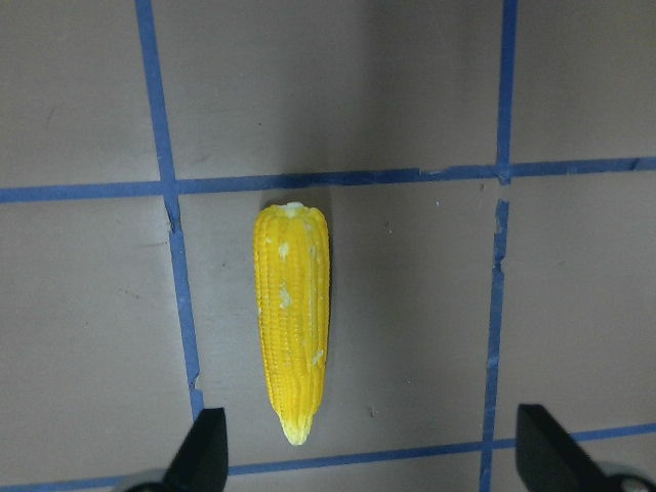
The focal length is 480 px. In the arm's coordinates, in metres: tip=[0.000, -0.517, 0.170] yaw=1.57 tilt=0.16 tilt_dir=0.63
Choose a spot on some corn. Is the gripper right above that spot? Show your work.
Corn: pixel (292, 318)
Going straight down, the gripper lands at: (326, 273)
Gap right in the image: about -0.024 m
Gap up in the image: about -0.028 m
Image right, in the arm's axes = (cos(yaw), sin(yaw)) = (cos(1.57), sin(1.57)) = (0.001, 1.000)
Image up, in the arm's axes = (-sin(yaw), cos(yaw)) = (-1.000, 0.001)
Move = gap right * image right + gap up * image up = -0.024 * (0.001, 1.000) + (-0.028) * (-1.000, 0.001) = (0.028, -0.024) m
Goal = tip + move = (0.000, -0.517) + (0.028, -0.024) = (0.028, -0.541) m
Distance to move = sqrt(0.028^2 + (-0.024)^2) = 0.037 m
Lined up (within 0.02 m)? 0.037 >= 0.02, so no
